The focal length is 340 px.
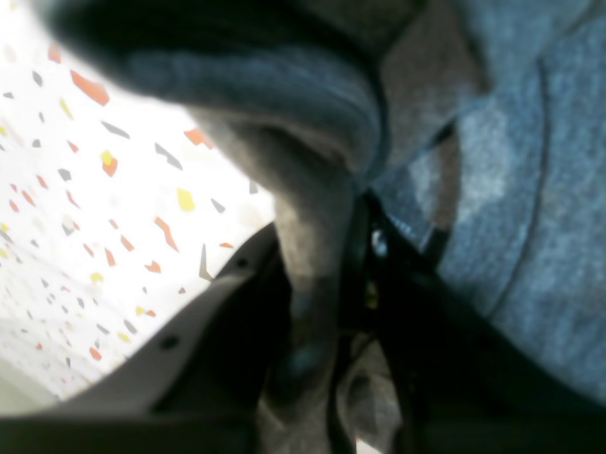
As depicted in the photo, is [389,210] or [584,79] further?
[389,210]

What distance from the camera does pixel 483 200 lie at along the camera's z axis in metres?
0.084

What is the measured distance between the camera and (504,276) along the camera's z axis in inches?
3.48

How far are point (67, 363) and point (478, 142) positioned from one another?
33.9 centimetres

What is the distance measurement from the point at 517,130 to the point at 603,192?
0.027 m

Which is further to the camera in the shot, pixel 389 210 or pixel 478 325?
pixel 389 210

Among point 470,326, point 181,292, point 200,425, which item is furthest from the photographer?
point 181,292

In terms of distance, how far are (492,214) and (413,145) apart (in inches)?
1.05

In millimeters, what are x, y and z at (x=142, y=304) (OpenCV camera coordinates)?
(-88, 43, 197)

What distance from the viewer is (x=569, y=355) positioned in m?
0.093

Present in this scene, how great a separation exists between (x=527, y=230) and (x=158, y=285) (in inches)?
6.66

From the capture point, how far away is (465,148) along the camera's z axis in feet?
0.264

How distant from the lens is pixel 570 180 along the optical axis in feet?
0.259

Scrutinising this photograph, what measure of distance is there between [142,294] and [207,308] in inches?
5.55

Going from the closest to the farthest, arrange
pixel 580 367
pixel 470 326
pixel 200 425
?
pixel 200 425 < pixel 470 326 < pixel 580 367

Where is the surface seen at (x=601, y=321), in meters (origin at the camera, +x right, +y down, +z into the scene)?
(0.084, 0.027, 0.088)

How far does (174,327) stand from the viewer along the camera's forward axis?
0.067 meters

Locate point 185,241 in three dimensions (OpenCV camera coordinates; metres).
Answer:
(-0.052, 0.006, 0.160)

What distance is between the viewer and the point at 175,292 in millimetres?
181

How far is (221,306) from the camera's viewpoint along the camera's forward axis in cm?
7.2

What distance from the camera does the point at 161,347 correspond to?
0.204ft

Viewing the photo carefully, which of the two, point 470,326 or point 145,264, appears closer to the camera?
point 470,326
